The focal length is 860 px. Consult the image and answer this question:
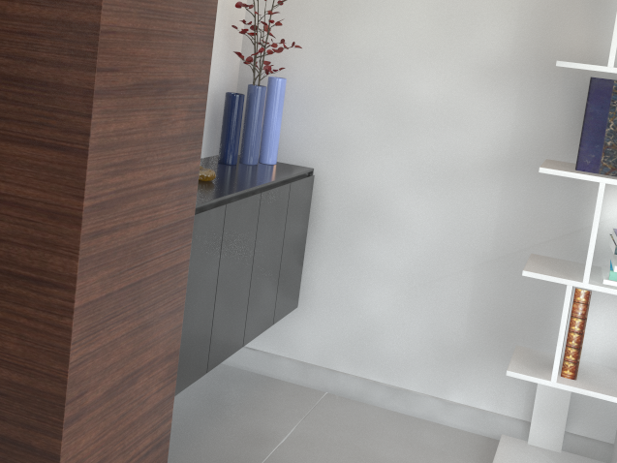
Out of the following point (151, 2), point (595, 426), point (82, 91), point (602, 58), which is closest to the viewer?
point (82, 91)

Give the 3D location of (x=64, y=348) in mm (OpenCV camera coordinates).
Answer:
(-547, 260, 1935)

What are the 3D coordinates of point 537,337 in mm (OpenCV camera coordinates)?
(857, 393, 3304)

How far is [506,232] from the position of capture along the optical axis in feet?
10.7

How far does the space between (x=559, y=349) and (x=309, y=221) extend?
1.10 metres

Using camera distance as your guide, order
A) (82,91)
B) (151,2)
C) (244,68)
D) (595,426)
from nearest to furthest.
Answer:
(82,91) → (151,2) → (595,426) → (244,68)

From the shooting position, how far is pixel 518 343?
333 centimetres

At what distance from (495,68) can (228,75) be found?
1.06m

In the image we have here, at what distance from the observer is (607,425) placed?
327 centimetres

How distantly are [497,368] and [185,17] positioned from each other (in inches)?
76.6

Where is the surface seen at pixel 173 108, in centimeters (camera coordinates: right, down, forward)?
(-34, -31, 215)

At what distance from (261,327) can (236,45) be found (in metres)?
1.15

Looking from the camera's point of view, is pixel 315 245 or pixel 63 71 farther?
pixel 315 245

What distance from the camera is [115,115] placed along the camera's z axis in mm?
1901

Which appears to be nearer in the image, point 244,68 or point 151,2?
point 151,2

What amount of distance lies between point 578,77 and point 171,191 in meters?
1.65

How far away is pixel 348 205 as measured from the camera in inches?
136

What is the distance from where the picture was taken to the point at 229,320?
9.49 feet

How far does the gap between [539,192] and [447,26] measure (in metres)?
0.71

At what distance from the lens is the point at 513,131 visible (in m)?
3.20

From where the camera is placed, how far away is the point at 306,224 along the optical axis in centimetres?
348

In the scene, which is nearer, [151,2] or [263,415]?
[151,2]

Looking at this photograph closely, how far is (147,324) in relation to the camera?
7.41 ft
